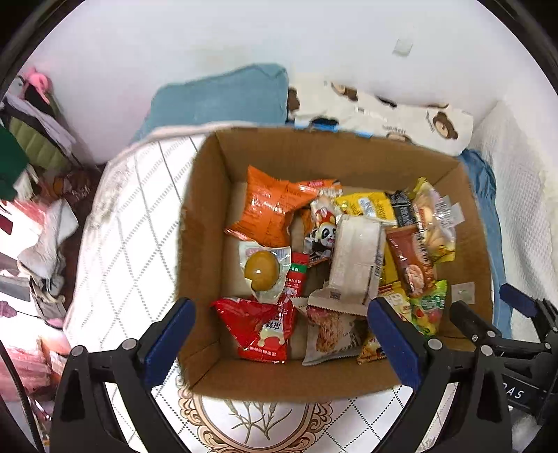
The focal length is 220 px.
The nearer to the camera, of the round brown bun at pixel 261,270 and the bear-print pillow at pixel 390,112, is the round brown bun.
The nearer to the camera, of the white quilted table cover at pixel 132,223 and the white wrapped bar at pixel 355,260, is the white wrapped bar.
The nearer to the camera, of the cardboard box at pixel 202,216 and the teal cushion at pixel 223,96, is the cardboard box.
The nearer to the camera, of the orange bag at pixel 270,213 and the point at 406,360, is the point at 406,360.
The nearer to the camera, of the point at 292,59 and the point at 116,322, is the point at 116,322.
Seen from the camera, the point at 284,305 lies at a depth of 0.229m.
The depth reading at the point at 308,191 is 0.239m.
